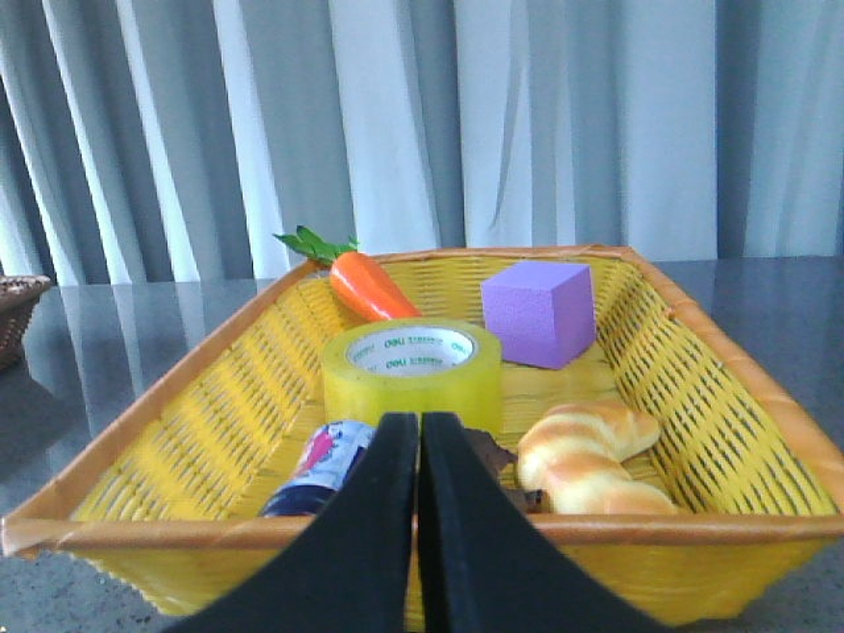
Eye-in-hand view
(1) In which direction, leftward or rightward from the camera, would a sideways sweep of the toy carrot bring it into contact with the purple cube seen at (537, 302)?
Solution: Rightward.
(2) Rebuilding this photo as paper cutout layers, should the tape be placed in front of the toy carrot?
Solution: Yes.
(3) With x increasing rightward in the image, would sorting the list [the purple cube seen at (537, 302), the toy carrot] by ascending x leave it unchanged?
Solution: No.
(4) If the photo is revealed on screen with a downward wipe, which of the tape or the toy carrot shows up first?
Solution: The toy carrot.
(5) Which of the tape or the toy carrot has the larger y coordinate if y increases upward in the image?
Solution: The toy carrot.
